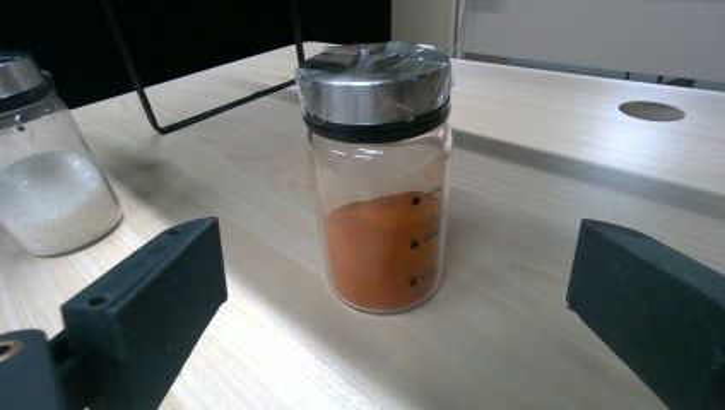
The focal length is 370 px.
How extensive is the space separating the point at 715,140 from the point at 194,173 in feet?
1.650

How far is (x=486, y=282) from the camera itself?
0.735ft

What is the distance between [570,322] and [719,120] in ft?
1.208

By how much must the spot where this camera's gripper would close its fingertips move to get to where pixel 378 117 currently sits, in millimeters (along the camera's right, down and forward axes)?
(-2, -42, 38)

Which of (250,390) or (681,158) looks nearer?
(250,390)

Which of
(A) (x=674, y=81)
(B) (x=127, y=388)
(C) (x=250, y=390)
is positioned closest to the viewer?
(B) (x=127, y=388)

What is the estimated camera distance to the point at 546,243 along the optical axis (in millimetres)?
249

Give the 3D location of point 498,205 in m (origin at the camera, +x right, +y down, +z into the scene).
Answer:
(0.106, 0.001, 0.287)

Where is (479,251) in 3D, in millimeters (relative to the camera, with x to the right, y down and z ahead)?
(78, 31, 246)

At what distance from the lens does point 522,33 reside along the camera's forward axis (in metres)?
1.514

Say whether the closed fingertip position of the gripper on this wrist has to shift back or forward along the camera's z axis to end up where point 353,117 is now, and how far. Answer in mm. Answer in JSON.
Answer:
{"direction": "forward", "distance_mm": 39}

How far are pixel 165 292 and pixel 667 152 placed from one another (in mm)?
420

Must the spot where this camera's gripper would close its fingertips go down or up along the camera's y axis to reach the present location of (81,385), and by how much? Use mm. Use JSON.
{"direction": "down", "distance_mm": 24}

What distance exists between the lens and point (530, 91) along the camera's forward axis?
496 millimetres

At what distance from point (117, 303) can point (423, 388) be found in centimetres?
14.7

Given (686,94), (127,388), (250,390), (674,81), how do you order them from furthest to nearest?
(674,81)
(686,94)
(250,390)
(127,388)

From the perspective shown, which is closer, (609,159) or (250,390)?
(250,390)

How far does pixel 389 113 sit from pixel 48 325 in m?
0.232

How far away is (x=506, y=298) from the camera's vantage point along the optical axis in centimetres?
21.4

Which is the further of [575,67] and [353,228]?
[575,67]

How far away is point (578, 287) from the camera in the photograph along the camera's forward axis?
0.100 meters

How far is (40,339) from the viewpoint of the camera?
5.9 centimetres

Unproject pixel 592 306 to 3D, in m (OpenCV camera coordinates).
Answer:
(0.058, 0.026, 0.093)

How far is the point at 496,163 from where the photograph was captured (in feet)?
1.127

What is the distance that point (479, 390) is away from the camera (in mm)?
171

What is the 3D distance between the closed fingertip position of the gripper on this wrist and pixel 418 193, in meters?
0.065

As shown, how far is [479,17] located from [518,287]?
1.668 metres
